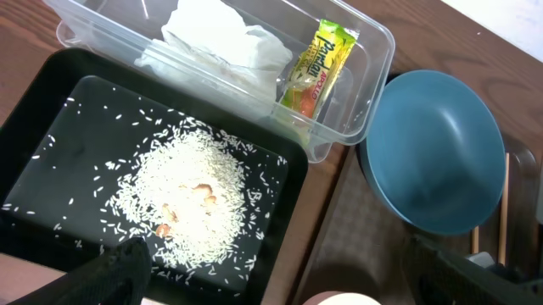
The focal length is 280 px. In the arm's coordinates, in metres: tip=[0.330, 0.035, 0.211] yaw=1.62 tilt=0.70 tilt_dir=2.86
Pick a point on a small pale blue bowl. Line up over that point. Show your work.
Small pale blue bowl: pixel (433, 152)
Going straight down, the gripper lands at: (220, 220)
Error right in the image: about 0.288 m
Error up in the image: about 0.091 m
Image right, in the arm's axes = (cos(yaw), sin(yaw)) = (cos(1.62), sin(1.62)) = (-0.049, 0.999)
Image up, in the arm's axes = (-sin(yaw), cos(yaw)) = (-0.999, -0.049)
Move = error right * image right + error up * image up = 0.288 * (-0.049, 0.999) + 0.091 * (-0.999, -0.049) = (-0.105, 0.283) m
Target = tip + move = (0.330, 0.035) + (-0.105, 0.283) = (0.225, 0.318) m
Length of the move = sqrt((-0.105)^2 + 0.283^2) = 0.302 m
Lined up before moving (within 0.02 m)? 0.302 >= 0.02, so no
